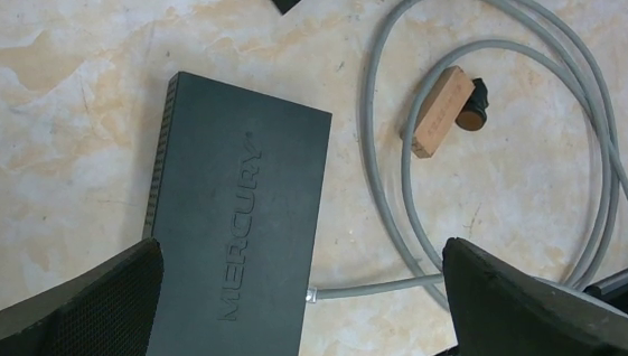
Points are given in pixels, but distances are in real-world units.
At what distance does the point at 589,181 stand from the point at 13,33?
19.56 inches

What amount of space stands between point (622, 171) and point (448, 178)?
0.23 metres

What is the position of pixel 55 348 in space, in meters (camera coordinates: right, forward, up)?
(-0.045, 0.082, -0.030)

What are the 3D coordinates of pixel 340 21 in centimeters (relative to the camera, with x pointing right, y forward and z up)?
(1.9, 34.7, 11.1)

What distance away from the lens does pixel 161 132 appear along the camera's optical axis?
0.28 meters

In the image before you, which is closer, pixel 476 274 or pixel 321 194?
pixel 476 274

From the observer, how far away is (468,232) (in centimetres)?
40.1

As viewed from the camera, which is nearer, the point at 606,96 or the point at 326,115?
the point at 326,115

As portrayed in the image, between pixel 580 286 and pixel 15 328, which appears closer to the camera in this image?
pixel 15 328

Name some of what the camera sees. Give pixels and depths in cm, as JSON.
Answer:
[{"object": "flat black MERCURY switch", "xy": [241, 222], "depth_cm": 28.1}]

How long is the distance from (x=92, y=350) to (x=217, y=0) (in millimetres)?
254

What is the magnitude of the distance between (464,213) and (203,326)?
234 millimetres

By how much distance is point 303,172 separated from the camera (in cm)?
30.1

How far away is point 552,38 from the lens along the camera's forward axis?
0.46 meters

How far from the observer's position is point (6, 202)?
24.4 cm

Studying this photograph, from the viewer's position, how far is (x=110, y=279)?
0.350 ft

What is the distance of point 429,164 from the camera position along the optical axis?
0.38m

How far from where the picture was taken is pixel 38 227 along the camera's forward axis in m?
0.25
